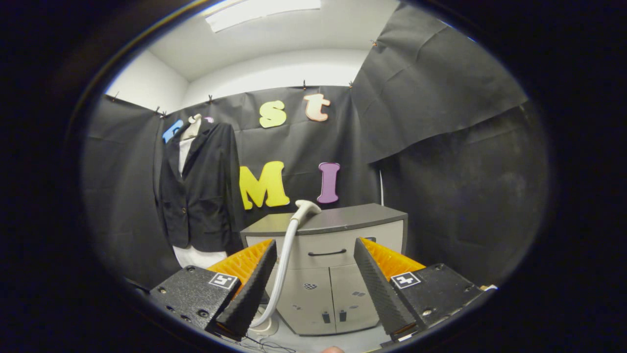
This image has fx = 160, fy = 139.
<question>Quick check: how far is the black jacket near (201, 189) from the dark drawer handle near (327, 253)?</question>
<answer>53 cm</answer>
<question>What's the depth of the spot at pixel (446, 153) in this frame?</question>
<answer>43 cm</answer>
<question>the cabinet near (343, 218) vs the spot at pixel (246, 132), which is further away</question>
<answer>the spot at pixel (246, 132)</answer>
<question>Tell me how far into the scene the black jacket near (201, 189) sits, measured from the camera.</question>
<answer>48 cm</answer>
